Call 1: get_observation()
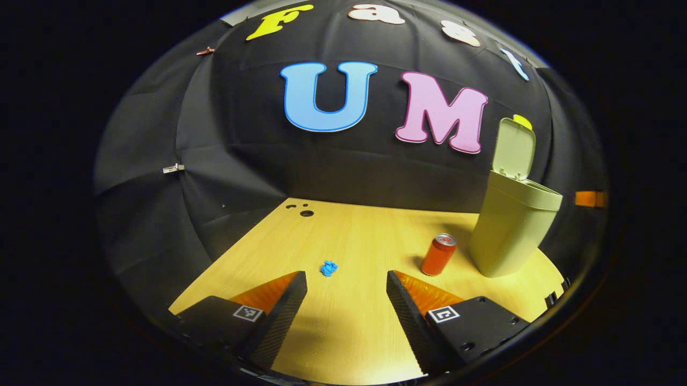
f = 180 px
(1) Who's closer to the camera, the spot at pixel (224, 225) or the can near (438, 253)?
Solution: can near (438, 253)
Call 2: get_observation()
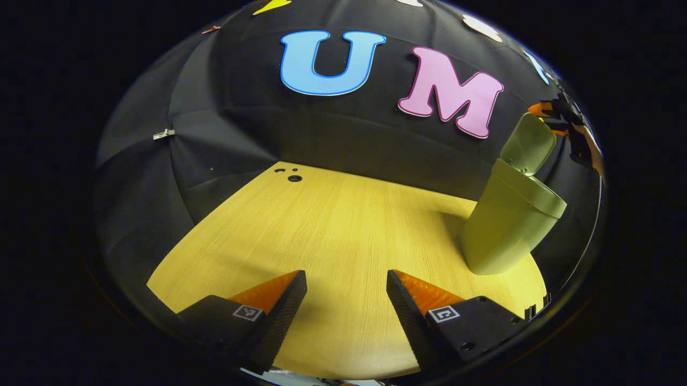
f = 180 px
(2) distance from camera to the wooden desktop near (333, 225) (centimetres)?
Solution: 41.8
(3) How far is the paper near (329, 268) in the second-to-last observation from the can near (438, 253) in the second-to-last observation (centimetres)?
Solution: 24.7
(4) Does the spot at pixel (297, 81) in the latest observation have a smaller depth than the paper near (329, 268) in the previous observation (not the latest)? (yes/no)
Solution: no
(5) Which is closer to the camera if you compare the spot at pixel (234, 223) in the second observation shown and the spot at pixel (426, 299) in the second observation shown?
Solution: spot at pixel (426, 299) in the second observation shown
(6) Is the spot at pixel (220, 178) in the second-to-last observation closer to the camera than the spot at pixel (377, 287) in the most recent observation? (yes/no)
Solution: no
